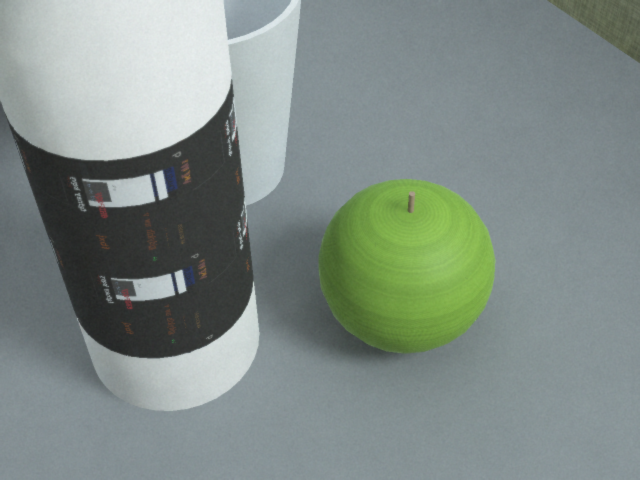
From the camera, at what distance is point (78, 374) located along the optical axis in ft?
1.388

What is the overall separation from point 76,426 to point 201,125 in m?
0.167

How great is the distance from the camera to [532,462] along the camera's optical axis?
15.44 inches

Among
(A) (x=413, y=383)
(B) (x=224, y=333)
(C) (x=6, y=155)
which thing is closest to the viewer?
(B) (x=224, y=333)

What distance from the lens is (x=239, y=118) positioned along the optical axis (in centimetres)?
43.3

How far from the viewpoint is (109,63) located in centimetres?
27.0

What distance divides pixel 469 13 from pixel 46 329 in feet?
1.050

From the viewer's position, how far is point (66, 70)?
27.0 cm

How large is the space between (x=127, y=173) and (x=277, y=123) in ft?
0.534

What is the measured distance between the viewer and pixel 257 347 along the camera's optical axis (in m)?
0.430

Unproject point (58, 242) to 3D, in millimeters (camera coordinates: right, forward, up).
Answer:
(-93, 343, -1)

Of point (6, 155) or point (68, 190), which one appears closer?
point (68, 190)

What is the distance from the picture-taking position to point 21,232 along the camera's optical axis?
0.478 m

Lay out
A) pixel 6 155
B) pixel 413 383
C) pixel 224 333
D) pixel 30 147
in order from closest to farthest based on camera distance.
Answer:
pixel 30 147 → pixel 224 333 → pixel 413 383 → pixel 6 155

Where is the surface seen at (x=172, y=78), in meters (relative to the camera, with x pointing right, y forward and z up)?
(-0.044, 0.283, 0.048)

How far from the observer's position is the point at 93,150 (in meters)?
0.294

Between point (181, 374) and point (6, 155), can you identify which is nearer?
point (181, 374)

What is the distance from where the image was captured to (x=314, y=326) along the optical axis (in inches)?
17.25

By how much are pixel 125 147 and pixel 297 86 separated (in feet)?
0.869

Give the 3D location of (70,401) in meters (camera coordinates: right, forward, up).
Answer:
(-0.108, 0.414, -0.070)

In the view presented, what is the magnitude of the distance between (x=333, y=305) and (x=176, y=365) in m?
0.070

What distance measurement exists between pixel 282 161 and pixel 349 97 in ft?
0.245

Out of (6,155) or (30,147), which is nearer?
(30,147)
